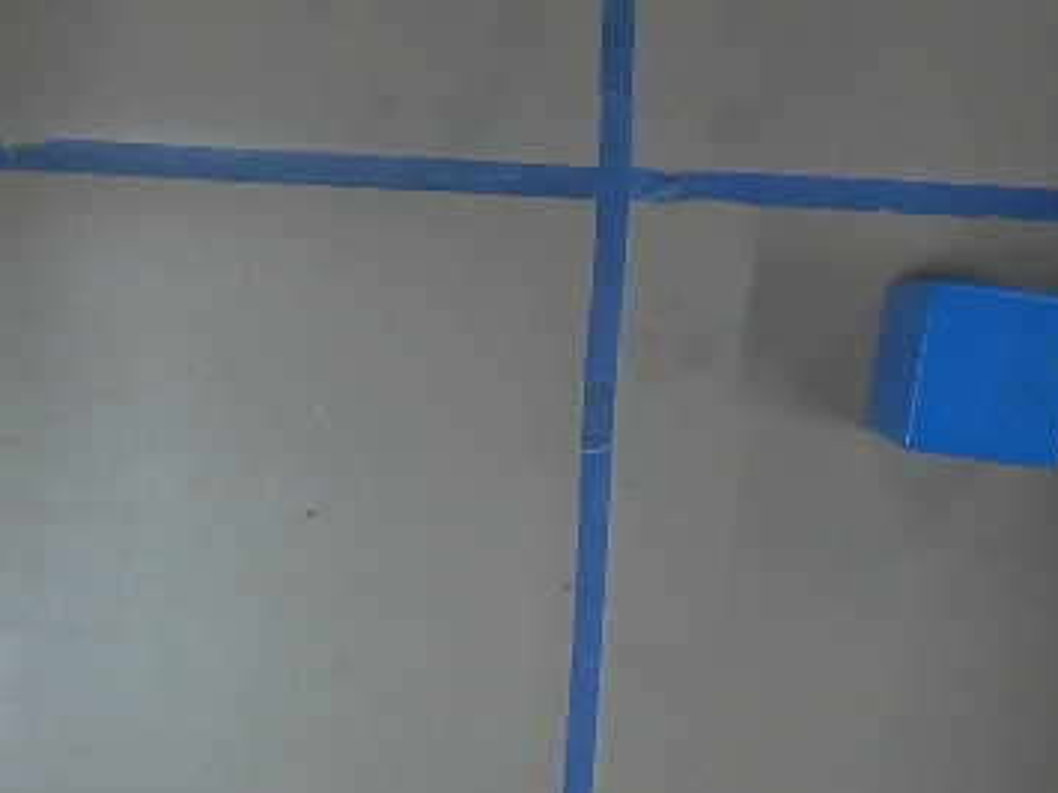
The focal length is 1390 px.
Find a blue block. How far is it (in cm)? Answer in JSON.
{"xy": [982, 365], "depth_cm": 40.5}
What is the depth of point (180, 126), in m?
0.431
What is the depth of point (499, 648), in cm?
47.3
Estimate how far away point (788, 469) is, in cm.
46.1
